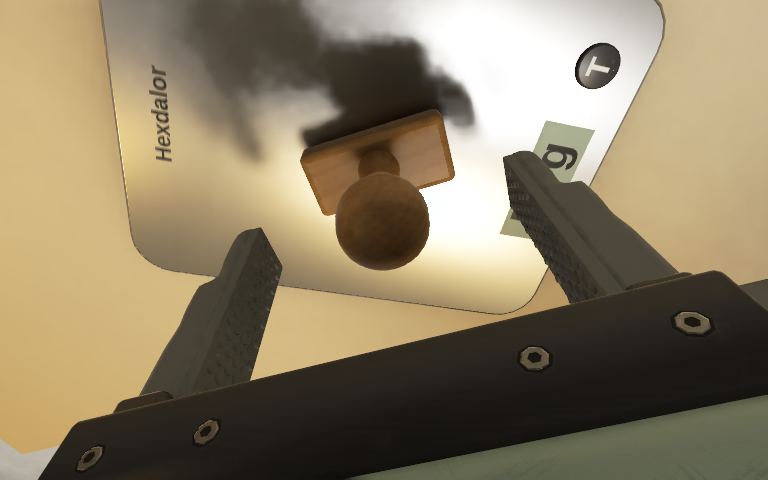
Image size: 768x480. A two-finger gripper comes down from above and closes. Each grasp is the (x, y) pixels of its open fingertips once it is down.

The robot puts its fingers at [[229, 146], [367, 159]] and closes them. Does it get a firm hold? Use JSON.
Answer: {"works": false, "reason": "finger_hits_object"}

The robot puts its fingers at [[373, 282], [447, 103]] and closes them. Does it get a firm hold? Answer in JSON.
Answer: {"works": true}

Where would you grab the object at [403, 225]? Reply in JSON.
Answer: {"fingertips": [[309, 202], [454, 192]]}

